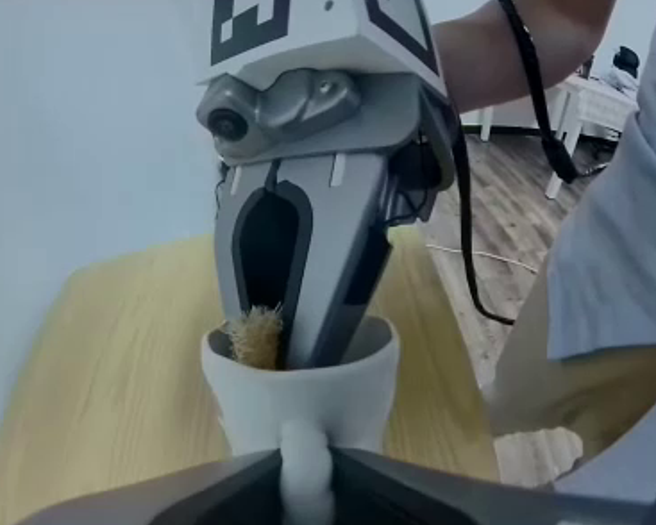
I want the depth gap: how far behind the scrubber near (254, 334) is pixel (151, 347)? (Unit: mm) It's 143 millimetres deeper.
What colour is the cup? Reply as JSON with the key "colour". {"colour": "white"}
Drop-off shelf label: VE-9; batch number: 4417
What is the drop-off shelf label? VE-9
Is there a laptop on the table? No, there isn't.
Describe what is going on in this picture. A grey gripper device is pushing a bristly brush into a white cup, which another gripper holds by its handle over a light wooden table.
